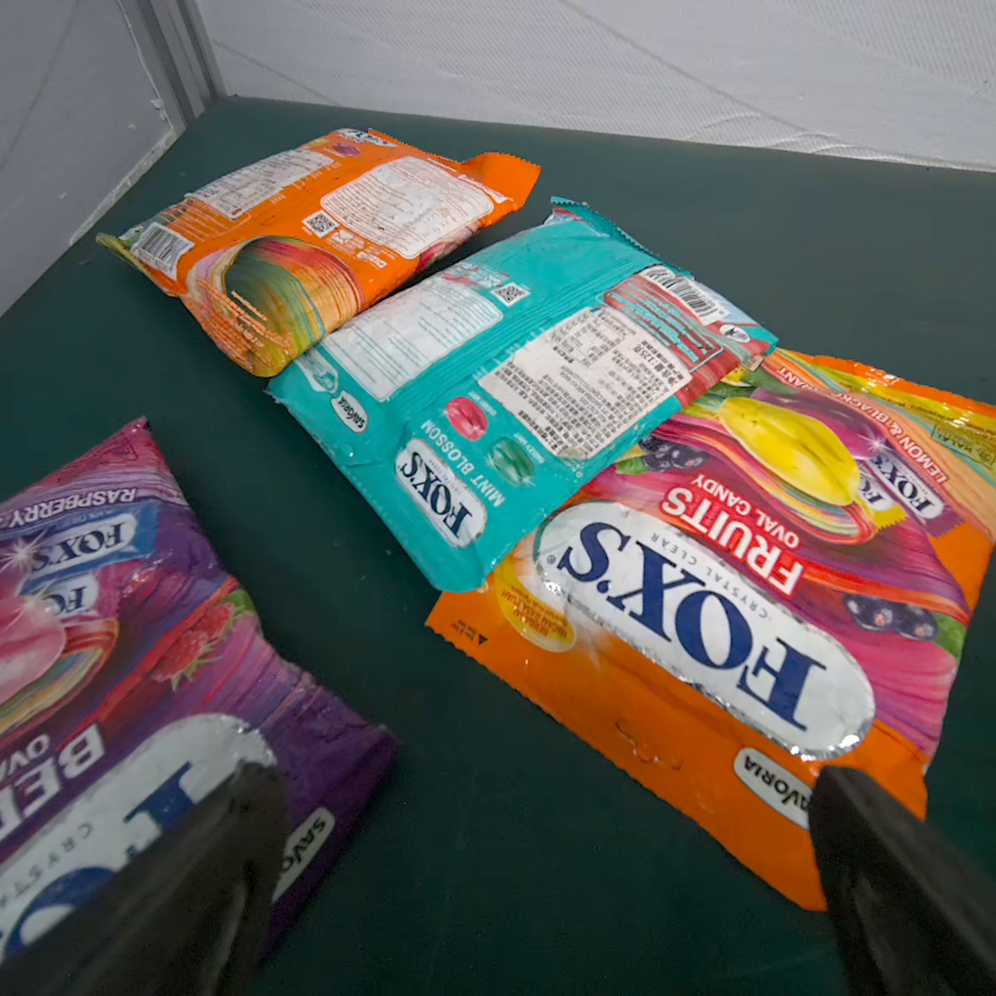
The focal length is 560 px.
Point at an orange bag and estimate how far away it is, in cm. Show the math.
Position in the image: (284, 246)
Endpoints: (187, 305), (505, 155)
Size in the image = sqrt((505 - 187)**2 + (305 - 155)**2) = 352 px
Physical size ~ 16.3 cm
Distance from the camera = focal length * physical size / size in the image = 560 * 16.3 / 352 = 25.9 cm
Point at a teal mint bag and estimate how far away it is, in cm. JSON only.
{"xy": [471, 399], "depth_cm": 18.8}
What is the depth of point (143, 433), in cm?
18.4
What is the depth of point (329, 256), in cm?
24.2
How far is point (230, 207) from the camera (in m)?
0.258
